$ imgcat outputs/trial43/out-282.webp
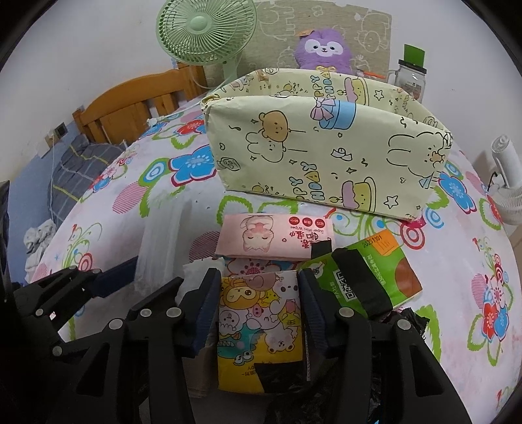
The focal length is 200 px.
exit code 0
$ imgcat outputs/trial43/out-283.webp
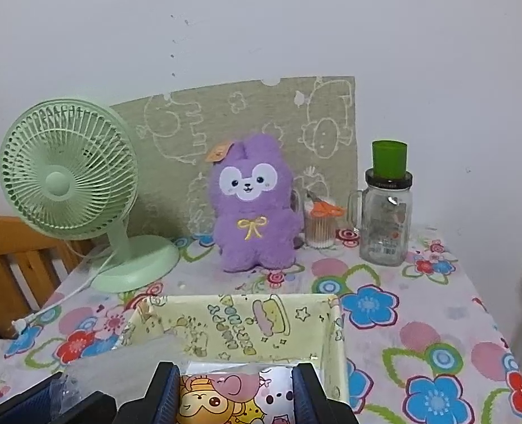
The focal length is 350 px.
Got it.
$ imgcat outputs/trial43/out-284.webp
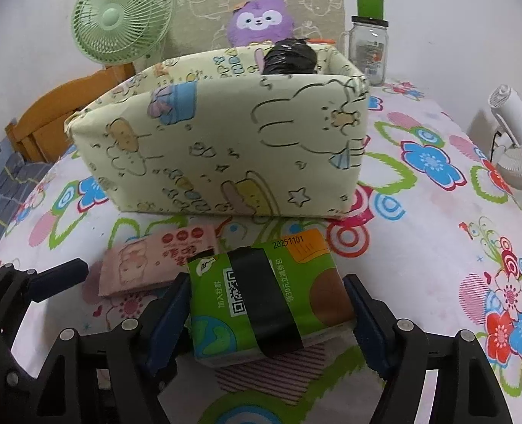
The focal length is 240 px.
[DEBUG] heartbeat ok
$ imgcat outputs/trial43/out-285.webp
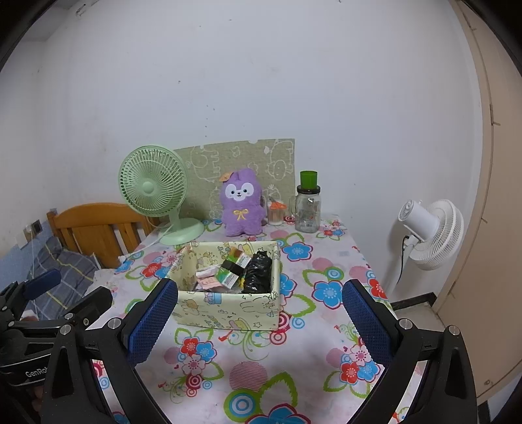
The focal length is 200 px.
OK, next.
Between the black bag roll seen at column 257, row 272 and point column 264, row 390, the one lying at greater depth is the black bag roll seen at column 257, row 272.
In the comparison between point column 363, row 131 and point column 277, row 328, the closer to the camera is point column 277, row 328.
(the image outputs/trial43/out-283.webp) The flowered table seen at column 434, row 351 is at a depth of 0.346 meters.
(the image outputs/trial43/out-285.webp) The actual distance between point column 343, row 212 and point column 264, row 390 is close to 0.678 meters.
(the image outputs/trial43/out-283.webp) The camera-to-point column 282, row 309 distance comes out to 0.317 meters.
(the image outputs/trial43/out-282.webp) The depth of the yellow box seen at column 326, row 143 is 0.126 meters.
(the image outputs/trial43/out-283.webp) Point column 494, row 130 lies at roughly 0.548 meters from the camera.
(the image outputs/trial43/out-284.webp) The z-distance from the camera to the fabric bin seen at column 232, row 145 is 0.120 meters.
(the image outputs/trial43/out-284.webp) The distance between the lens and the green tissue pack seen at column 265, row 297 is 0.097 meters.
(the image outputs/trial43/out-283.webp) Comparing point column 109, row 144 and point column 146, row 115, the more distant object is point column 146, row 115.
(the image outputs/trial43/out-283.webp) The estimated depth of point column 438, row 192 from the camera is 0.610 meters.
